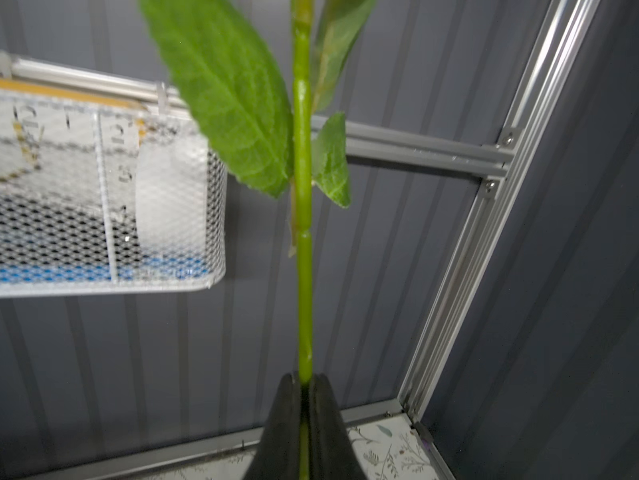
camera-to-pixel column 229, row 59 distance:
5.9 centimetres
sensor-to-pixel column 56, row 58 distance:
20.3 centimetres
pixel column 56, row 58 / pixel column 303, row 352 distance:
29.3 centimetres
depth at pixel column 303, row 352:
8.3 centimetres
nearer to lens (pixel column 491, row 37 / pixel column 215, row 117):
pixel column 215, row 117
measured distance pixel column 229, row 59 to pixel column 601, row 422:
47.2 centimetres
